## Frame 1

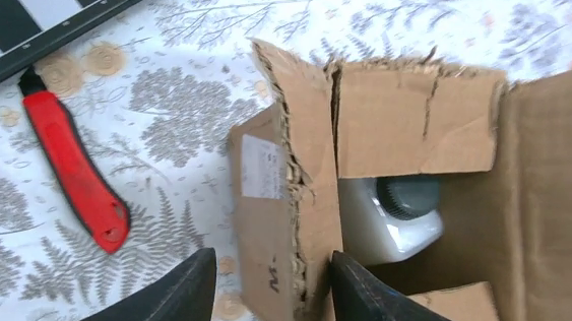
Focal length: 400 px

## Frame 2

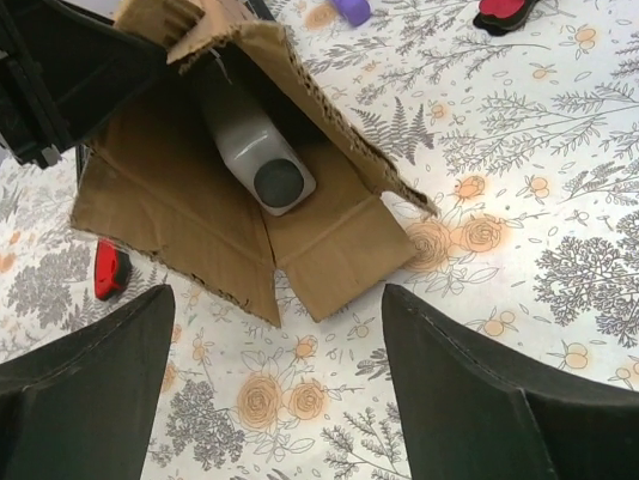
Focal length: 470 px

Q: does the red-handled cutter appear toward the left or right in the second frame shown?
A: left
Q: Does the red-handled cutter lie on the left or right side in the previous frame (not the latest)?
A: left
